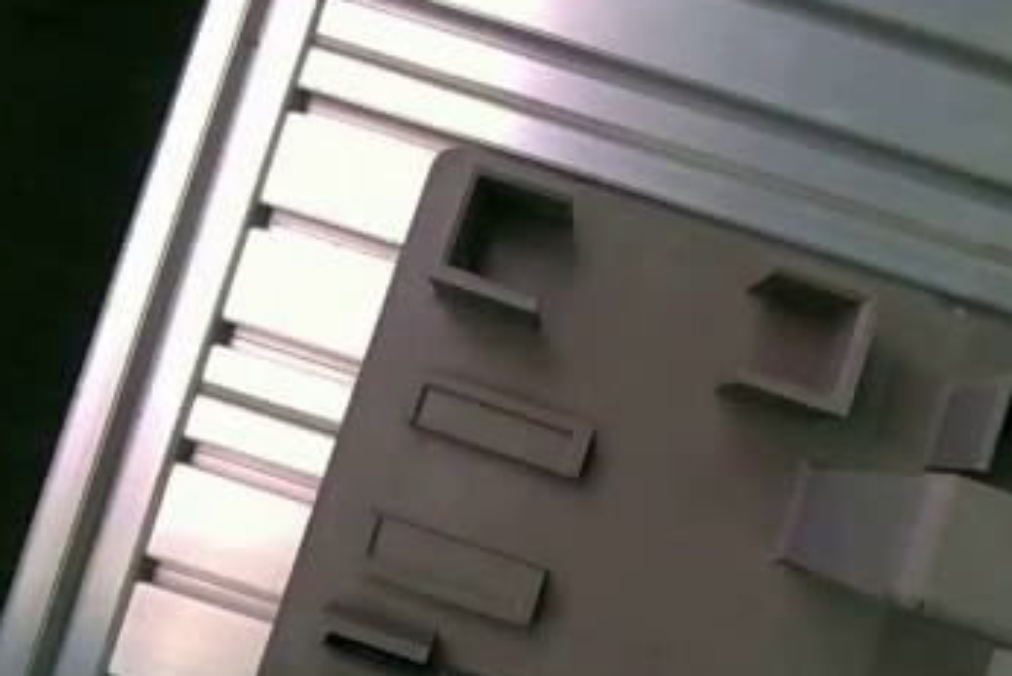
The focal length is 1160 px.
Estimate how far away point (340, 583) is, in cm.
36.0
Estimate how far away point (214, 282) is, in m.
0.372
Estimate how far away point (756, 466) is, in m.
0.364
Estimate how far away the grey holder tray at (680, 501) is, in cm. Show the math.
Physical size ~ 21.5 cm
Edges: (338, 446), (983, 666)
Size in pixels = sqrt((983 - 338)**2 + (666 - 446)**2) = 681 px
Depth = focal length * physical size / size in pixels = 1160 * 21.5 / 681 = 36.6 cm
